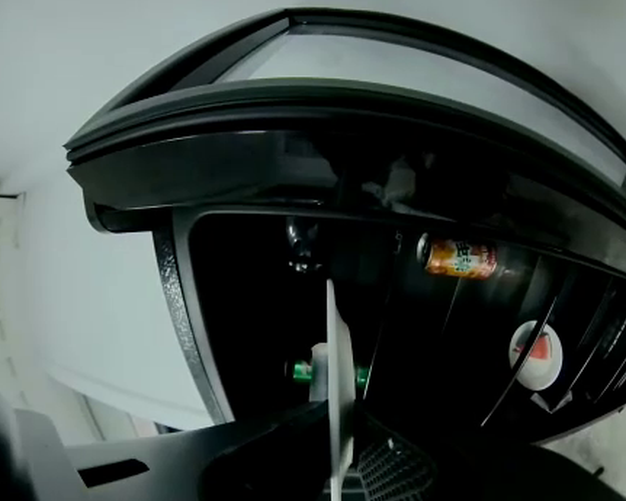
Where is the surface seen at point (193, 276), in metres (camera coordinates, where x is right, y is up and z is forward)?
(-0.083, -0.015, 0.145)

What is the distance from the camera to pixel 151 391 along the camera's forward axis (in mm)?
612

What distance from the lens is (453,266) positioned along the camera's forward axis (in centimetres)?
26.7

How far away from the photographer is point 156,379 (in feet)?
1.98

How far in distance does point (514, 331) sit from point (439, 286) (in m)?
0.25

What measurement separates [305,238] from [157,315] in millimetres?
648

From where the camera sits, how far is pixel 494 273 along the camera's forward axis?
0.27 metres

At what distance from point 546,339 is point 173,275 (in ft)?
1.88

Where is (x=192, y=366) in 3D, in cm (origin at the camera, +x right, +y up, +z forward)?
(-11.2, -9.8, 17.0)

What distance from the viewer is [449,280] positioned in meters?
0.37

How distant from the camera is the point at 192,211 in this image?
13.3cm

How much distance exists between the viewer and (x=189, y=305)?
0.497ft

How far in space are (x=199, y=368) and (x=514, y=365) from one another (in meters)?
0.35

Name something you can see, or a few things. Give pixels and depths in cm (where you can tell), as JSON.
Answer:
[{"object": "can", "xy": [461, 259], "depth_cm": 26.1}, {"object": "green bottle", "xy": [305, 371]}]

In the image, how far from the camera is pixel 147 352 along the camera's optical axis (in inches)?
23.58
